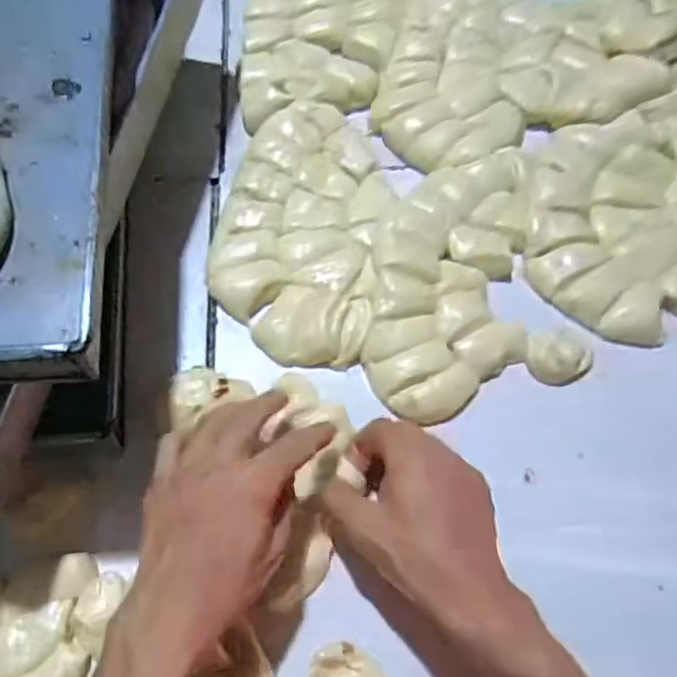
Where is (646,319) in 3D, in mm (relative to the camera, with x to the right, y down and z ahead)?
(207, -8, 502)

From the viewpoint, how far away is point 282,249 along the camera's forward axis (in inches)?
19.59

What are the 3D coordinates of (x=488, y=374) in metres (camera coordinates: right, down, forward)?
(0.100, 0.028, 0.479)

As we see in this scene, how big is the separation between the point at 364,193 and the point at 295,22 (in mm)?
182

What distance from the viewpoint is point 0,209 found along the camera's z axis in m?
0.347

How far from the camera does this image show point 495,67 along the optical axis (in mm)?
576

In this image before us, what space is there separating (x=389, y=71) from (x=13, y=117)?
315 mm

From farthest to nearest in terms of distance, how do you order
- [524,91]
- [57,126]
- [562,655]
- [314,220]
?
[524,91] → [314,220] → [57,126] → [562,655]

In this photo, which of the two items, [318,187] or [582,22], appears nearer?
[318,187]

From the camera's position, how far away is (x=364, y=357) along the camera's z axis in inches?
18.47

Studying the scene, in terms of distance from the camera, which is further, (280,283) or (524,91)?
(524,91)

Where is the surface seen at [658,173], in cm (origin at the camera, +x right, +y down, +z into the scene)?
(23.0, -11.7, 55.9)

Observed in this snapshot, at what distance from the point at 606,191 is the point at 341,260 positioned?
0.668 feet

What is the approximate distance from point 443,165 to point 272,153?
0.435ft

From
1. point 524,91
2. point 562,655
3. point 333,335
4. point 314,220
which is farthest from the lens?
point 524,91

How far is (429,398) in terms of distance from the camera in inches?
18.10

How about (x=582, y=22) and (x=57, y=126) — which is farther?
(x=582, y=22)

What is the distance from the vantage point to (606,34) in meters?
0.602

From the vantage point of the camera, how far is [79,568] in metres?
0.376

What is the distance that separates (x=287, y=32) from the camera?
59.1 cm

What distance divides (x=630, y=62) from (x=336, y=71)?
22.2 cm

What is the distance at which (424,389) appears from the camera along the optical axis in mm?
460

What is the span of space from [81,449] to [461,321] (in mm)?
276
